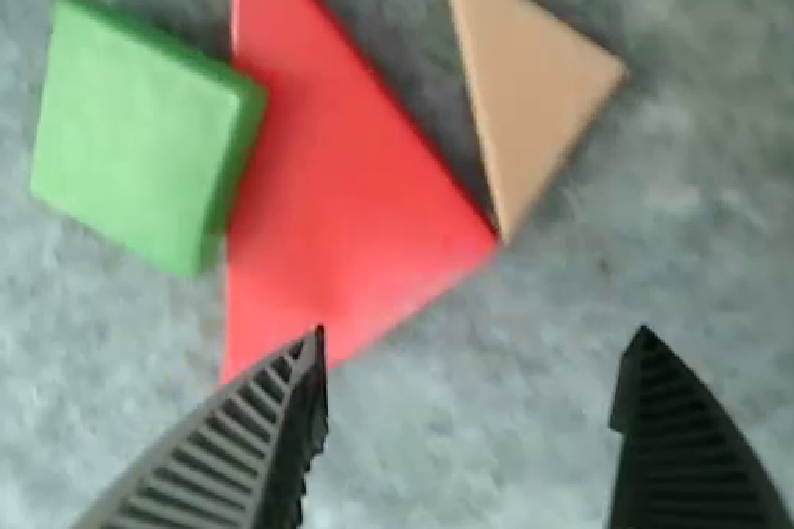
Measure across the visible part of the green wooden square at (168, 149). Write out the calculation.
True span ≈ 4.0 cm
Opposite edges: (39, 105), (241, 174)
Span in pixels = √((241 - 39)² + (174 - 105)²) = 213 px
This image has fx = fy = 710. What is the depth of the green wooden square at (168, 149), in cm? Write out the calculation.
Distance = focal length × true span / span in pixels = 710 × 4.0 / 213 = 13.3 cm
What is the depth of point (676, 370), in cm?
10.7
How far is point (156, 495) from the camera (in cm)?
8.7
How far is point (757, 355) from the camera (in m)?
0.147
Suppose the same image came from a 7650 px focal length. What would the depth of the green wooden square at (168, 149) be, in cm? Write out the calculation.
Distance = focal length × true span / span in pixels = 7650 × 4.0 / 213 = 143.7 cm
